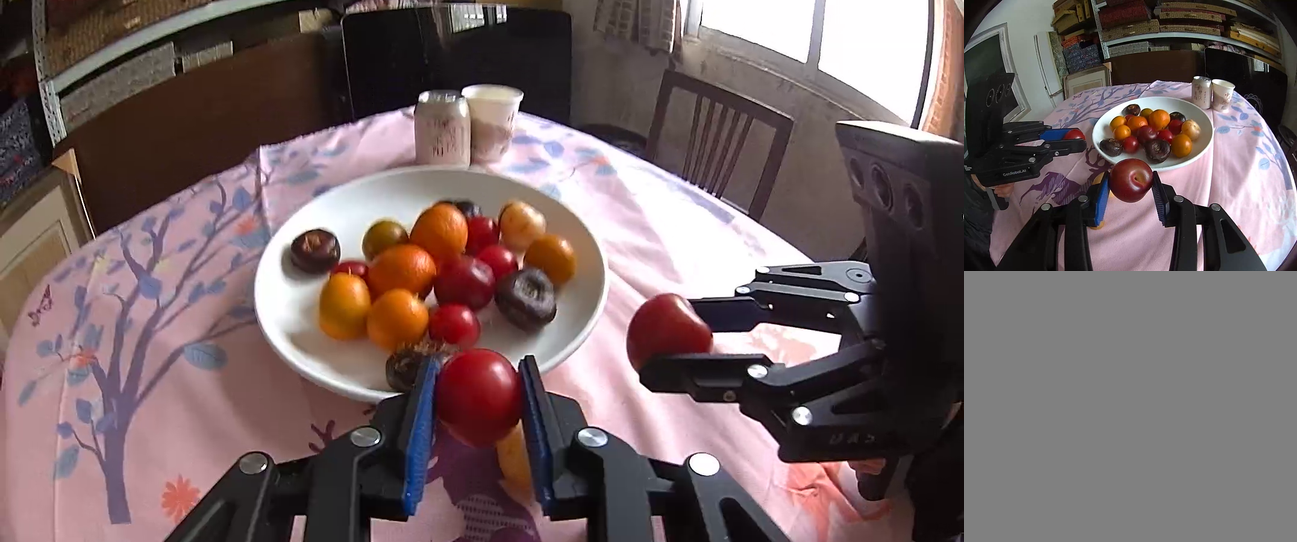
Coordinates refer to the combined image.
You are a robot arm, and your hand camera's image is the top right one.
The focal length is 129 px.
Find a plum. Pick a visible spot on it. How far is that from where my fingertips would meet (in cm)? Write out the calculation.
Where the fingertips would meet: pixel (1132, 177), depth ≈ 12.9 cm
Plum: pixel (1130, 180), depth ≈ 9.9 cm
Ahead = object depth - fingertip depth = 9.9 - 12.9 = -3.0 cm
Right of the fingertips ≈ -0.2 cm
Down from the fingertips ≈ -0.6 cm
Straight-line distance = sqrt(ahead^2 + right^2 + down^2) = sqrt((-3.0)^2 + (-0.2)^2 + (-0.6)^2) = 3.1 cm
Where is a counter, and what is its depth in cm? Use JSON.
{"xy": [1234, 187], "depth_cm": 14.4}
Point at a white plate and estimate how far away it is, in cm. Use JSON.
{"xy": [1205, 135], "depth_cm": 21.7}
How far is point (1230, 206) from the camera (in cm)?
12.7
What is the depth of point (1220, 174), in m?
0.173
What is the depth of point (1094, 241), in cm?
13.2
